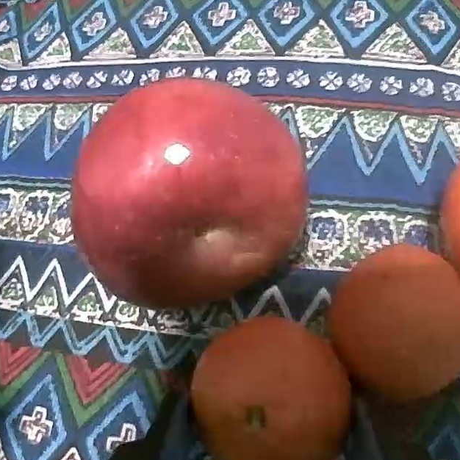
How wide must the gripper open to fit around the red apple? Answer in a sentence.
The span of the red apple from edge to edge is 2.7 inches.
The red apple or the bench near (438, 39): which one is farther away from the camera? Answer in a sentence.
When the red apple and the bench are compared by camera distance, the farther is the bench.
